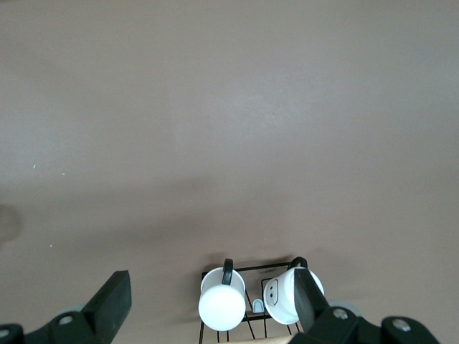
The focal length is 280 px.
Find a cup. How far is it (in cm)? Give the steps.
Pixel: (222, 300)
Endpoints: (201, 294), (244, 294)
Size in pixels = 244 − 201 = 43 px
Actual size ≈ 8.1 cm
Distance = focal length × actual size ÷ size in pixels = 280 × 8.1 ÷ 43 = 52.7 cm
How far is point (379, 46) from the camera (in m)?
0.592
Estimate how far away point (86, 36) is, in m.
0.574
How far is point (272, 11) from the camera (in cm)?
57.7
